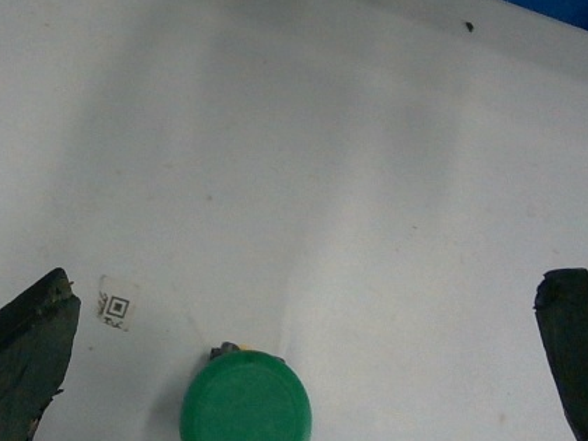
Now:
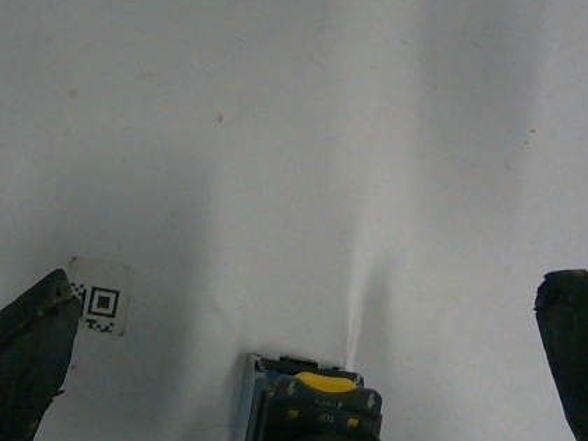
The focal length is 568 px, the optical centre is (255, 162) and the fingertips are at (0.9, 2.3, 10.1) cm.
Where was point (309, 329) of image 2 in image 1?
[252, 341]
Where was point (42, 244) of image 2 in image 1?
[84, 264]
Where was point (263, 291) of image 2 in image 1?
[225, 312]
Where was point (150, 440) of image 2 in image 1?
[135, 408]
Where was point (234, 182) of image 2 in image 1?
[214, 239]
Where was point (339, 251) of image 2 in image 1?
[279, 290]
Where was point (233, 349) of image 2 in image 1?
[199, 350]
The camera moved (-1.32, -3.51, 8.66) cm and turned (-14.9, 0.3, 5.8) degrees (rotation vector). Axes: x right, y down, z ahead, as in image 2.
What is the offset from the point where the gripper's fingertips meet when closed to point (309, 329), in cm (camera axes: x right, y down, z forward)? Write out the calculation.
In image 1: (252, 341)
Lens distortion: small
Without the rotation = (252, 341) rotated by (14.9, -0.3, -5.8) degrees = (259, 188)
Shift in y = 188 − 329 = -141 px
Pixels from centre = 188 − 162 = 26 px
Depth = (focal length × move down − pixels from centre × move ahead) / shift = (568 × (-3.51) − 26 × 8.66) / (-141) = (-1993.68 − 225.16) / (-141) = -2218.84 / (-141) = 15.7 cm
Right of the camera = (x − centre x) × depth / focal length = (309 − 255) × 15.7 / 568 = 1.5 cm
Down from the camera = (y − centre y) × depth / focal length = (329 − 162) × 15.7 / 568 = 4.6 cm
From the fingertips = (right, down, depth) − fingertips = (1.5, 4.6, 15.7) − (0.9, 2.3, 10.1) = (0.6, 2.3, 5.6) cm
Would closing now pinch that exact spot? no
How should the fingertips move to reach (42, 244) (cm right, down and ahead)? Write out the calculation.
In image 1: (84, 264)
Lens distortion: small
Without the rotation = (84, 264) rotated by (14.9, -0.3, -5.8) degrees = (87, 132)
Shift in y = 132 − 244 = -112 px
Pixels from centre = 132 − 162 = -30 px
Depth = (focal length × move down − pixels from centre × move ahead) / shift = (568 × (-3.51) − (-30) × 8.66) / (-112) = (-1993.68 − (-259.8)) / (-112) = -1733.88 / (-112) = 15.5 cm
Right of the camera = (x − centre x) × depth / focal length = (42 − 255) × 15.5 / 568 = -5.8 cm
Down from the camera = (y − centre y) × depth / focal length = (244 − 162) × 15.5 / 568 = 2.2 cm
From the fingertips = (right, down, depth) − fingertips = (-5.8, 2.2, 15.5) − (0.9, 2.3, 10.1) = (-6.7, -0.1, 5.4) cm
Would closing now pinch that exact spot? no
